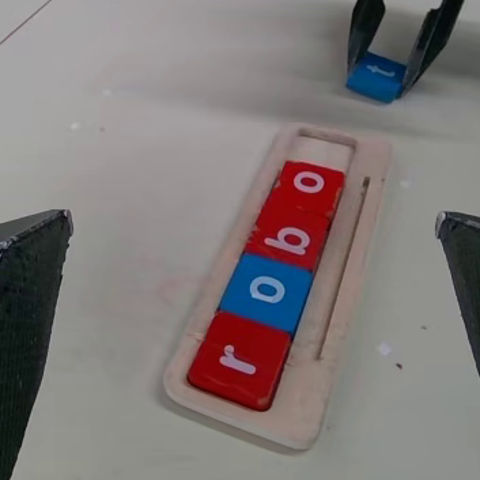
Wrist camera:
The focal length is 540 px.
In this image, the depth of the blue block at (x=268, y=290) is roughly 21.8 centimetres.
The real width of the blue block at (x=268, y=290) is roughly 3.0 centimetres.
